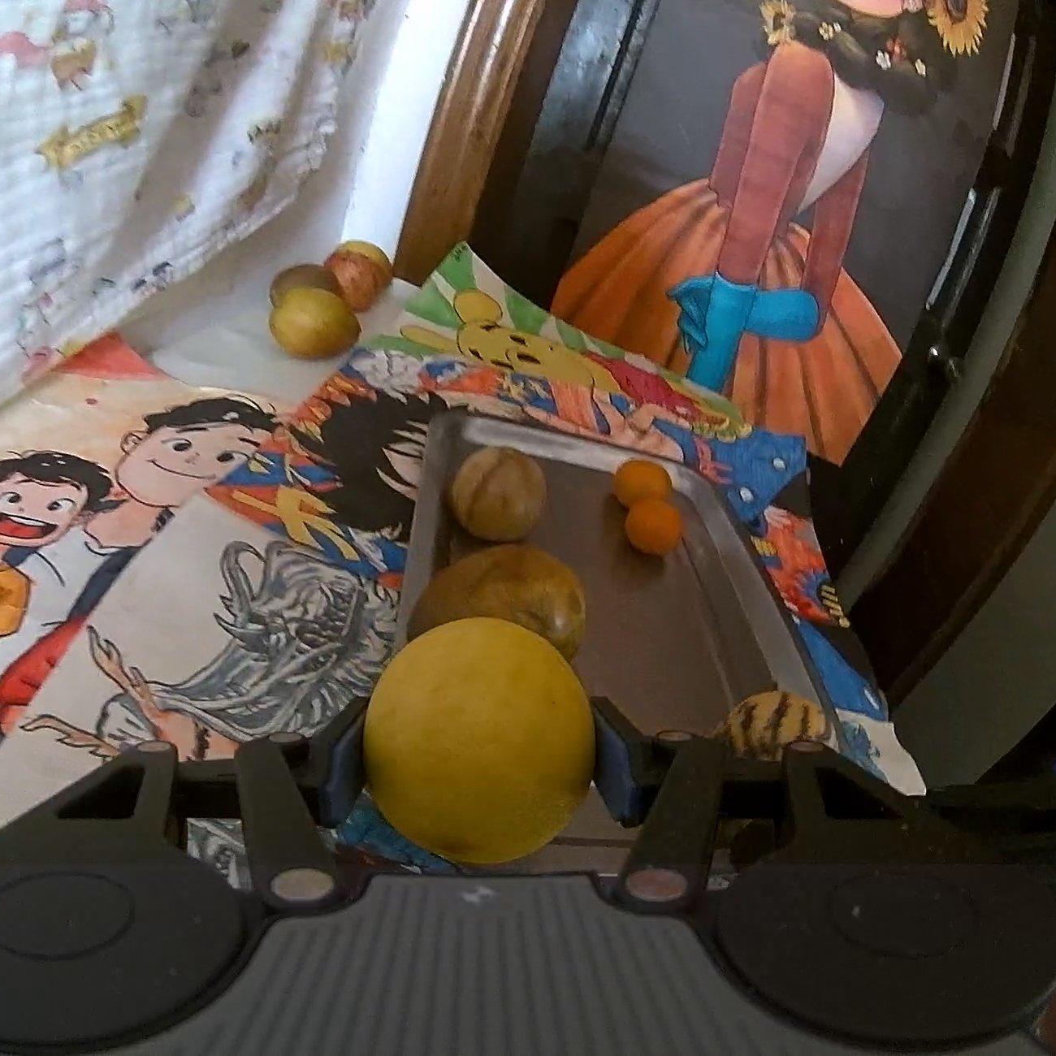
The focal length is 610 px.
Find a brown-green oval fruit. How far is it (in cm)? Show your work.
Position in the image: (521, 584)
Endpoints: (426, 586), (585, 607)
Size in the image = sqrt((585 - 426)^2 + (607 - 586)^2) = 160 px
Actual size ≈ 5.8 cm
Depth = focal length * actual size / size in the image = 610 * 5.8 / 160 = 22.1 cm
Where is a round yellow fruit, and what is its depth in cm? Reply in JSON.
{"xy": [481, 742], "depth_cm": 11.4}
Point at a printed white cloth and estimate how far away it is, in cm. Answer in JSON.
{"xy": [75, 170], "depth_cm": 19.4}
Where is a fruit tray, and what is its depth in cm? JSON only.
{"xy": [688, 632], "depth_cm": 29.2}
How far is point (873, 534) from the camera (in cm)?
100.4
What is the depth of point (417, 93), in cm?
50.0
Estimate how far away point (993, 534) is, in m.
0.662
